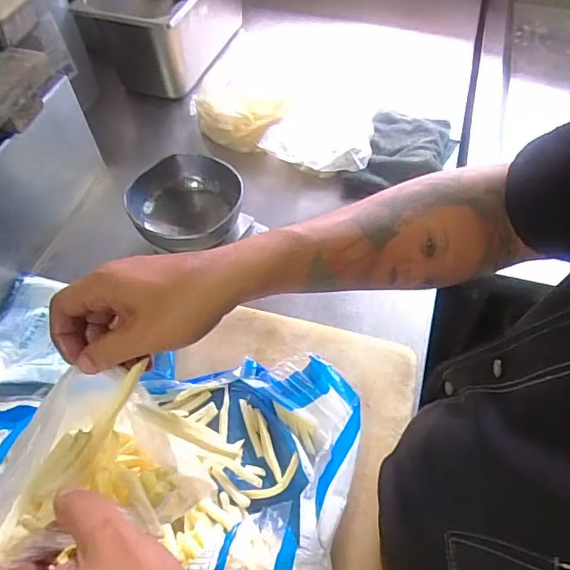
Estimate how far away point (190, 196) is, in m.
0.627
